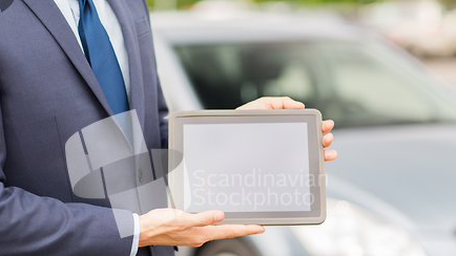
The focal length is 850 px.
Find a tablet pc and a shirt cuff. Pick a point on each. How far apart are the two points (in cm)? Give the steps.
Tablet pc: at (248, 166), depth ≈ 137.4 cm
Shirt cuff: at (135, 238), depth ≈ 128.0 cm
Offset across the image ≈ 20.9 cm
Depth offset = 137.4 - 128.0 = 9.4 cm
Straight-line distance = sqrt(offset across the image^2 + depth offset^2) = sqrt(20.9^2 + 9.4^2) = 22.9 cm
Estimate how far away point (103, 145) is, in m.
1.32
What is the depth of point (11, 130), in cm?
126.1
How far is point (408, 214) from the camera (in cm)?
203.5
